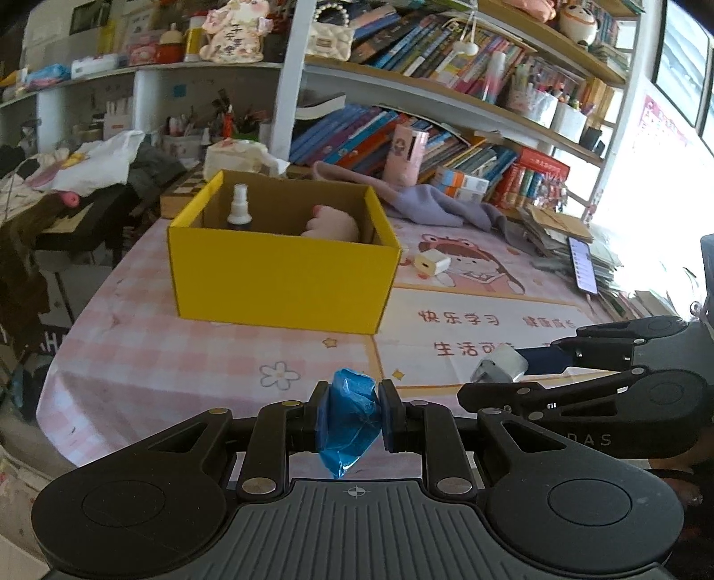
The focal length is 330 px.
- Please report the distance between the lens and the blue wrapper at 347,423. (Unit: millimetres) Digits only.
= 120
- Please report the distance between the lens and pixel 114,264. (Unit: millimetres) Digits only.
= 662
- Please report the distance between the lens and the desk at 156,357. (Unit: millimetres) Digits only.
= 295
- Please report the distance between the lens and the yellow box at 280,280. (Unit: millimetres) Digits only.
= 332
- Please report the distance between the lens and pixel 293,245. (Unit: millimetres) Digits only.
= 309
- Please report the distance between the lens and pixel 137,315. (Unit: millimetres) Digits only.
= 333
